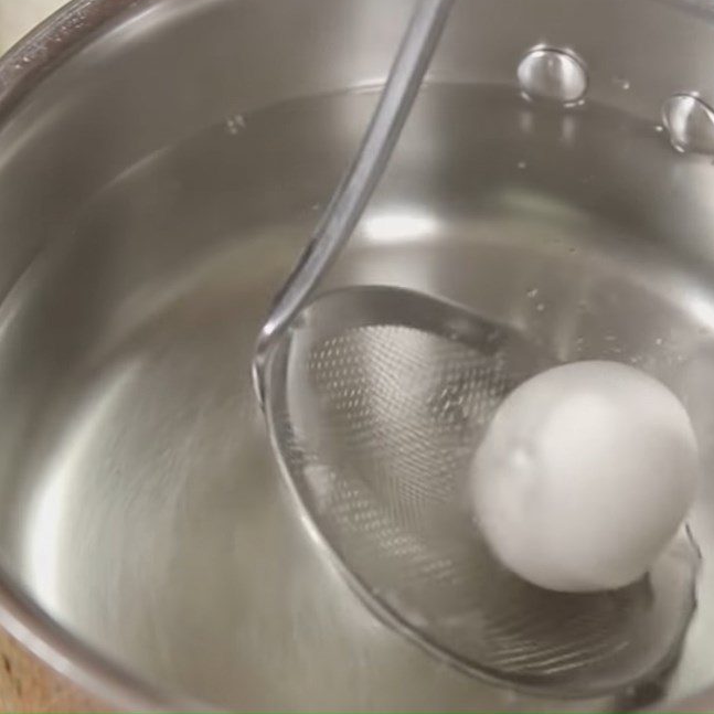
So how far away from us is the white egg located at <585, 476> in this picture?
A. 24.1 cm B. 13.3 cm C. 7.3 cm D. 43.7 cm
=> D.
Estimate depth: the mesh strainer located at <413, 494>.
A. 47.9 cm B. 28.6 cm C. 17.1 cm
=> A.
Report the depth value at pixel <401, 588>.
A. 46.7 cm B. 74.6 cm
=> A.
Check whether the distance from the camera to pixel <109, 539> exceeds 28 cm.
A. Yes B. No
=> A.
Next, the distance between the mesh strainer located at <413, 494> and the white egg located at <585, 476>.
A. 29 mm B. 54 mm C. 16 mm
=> B.
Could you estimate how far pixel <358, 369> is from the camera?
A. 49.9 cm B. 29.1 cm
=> A.
